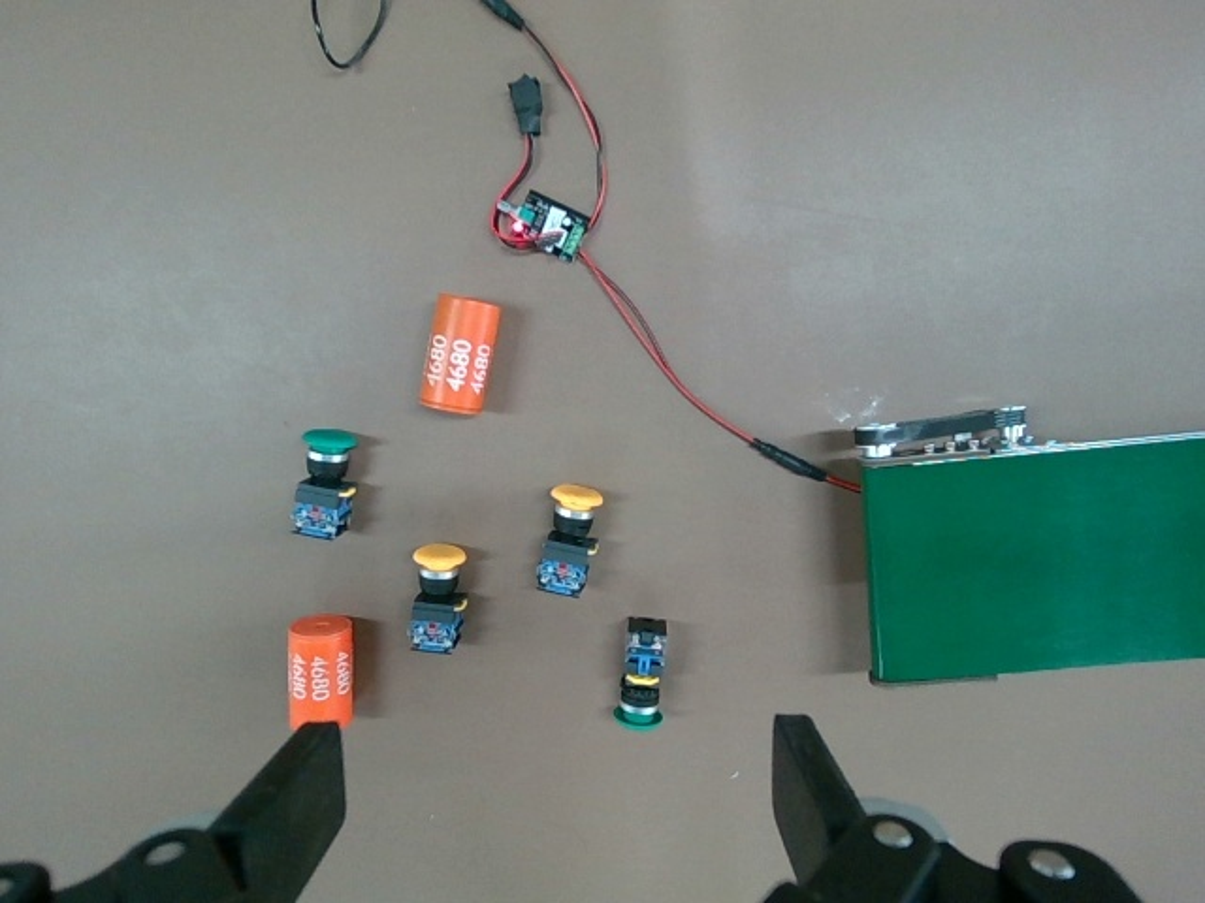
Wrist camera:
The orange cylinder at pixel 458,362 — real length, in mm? 80 millimeters
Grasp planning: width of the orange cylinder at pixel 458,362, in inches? 1.7 inches
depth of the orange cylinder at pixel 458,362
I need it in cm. 50.9 centimeters
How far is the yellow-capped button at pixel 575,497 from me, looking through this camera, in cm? 52.8 centimeters
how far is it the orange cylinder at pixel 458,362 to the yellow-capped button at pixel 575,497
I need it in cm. 12.6 centimeters
